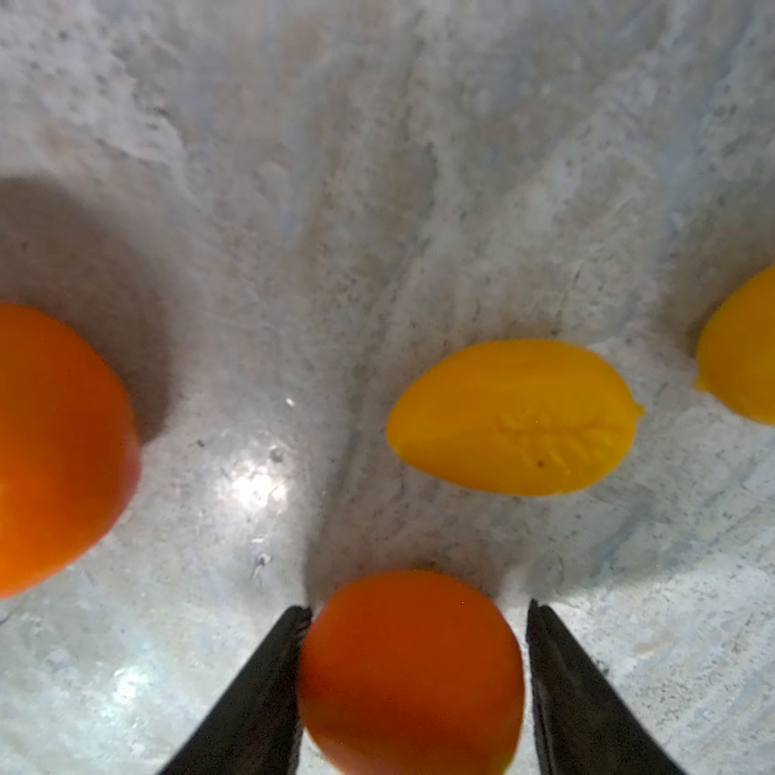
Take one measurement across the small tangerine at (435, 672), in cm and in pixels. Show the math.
True size ≈ 4.0 cm
Endpoints: (299, 672), (523, 672)
Apparent size = 523 - 299 = 224 px
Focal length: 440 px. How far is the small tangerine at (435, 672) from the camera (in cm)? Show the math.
Distance from the camera = focal length · true size / apparent size = 440 · 4.0 / 224 = 7.9 cm
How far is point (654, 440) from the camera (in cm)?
8.9
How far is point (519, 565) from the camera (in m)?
0.098
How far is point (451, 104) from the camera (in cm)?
6.7
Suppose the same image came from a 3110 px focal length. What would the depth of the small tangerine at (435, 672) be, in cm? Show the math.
Distance from the camera = focal length · true size / apparent size = 3110 · 4.0 / 224 = 55.5 cm
